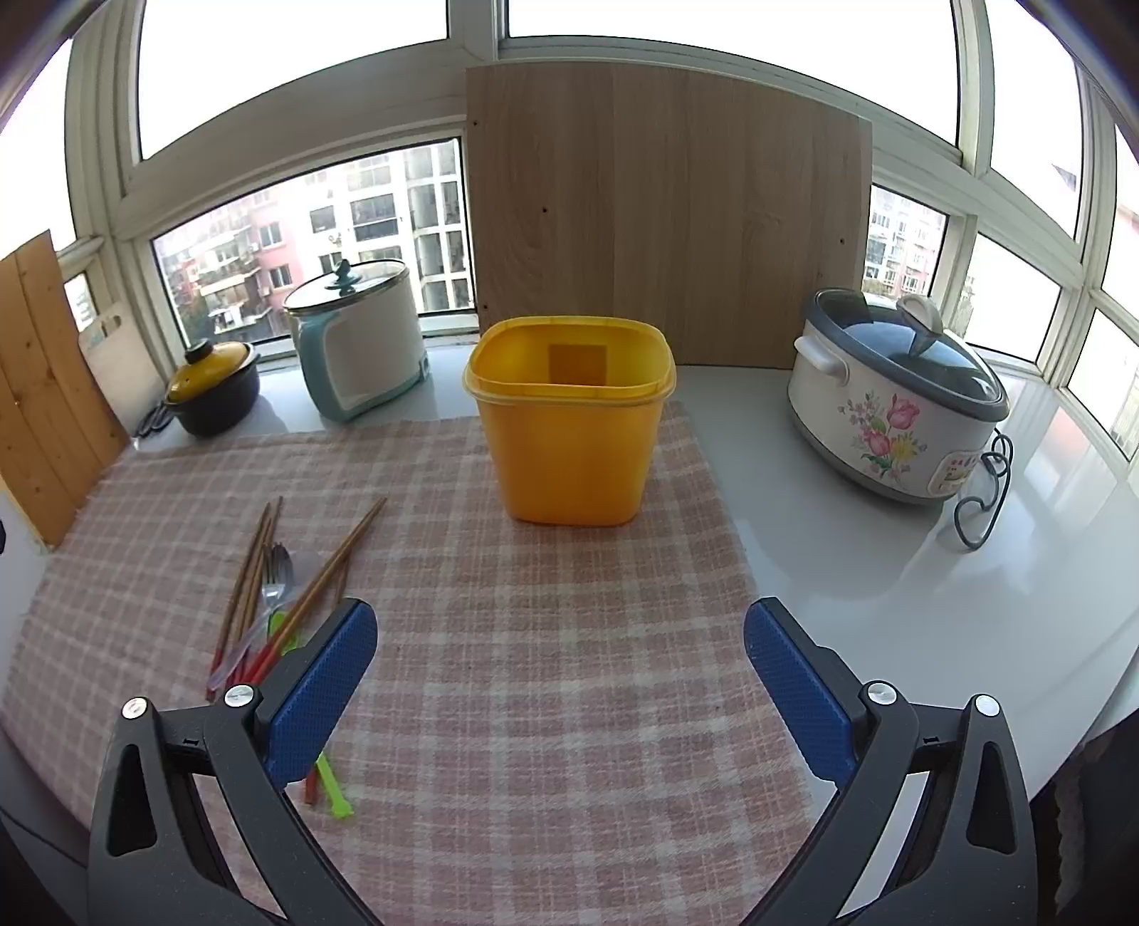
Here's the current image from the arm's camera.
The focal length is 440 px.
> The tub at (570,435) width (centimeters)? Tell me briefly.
The estimated width of the tub at (570,435) is 12.2 cm.
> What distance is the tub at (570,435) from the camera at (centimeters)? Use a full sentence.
Looking through the camera, the tub at (570,435) is about 29.1 cm away.
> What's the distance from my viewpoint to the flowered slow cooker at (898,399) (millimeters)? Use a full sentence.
The flowered slow cooker at (898,399) sits 302 mm from the camera.
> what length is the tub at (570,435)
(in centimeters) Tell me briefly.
At its longest, the tub at (570,435) measures roughly 17.5 cm.
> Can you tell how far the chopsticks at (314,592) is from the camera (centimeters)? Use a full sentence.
The range from the camera to the chopsticks at (314,592) is 30.7 cm.
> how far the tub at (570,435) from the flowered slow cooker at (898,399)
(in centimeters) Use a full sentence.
The Euclidean distance from the tub at (570,435) to the flowered slow cooker at (898,399) measures 29.7 cm.
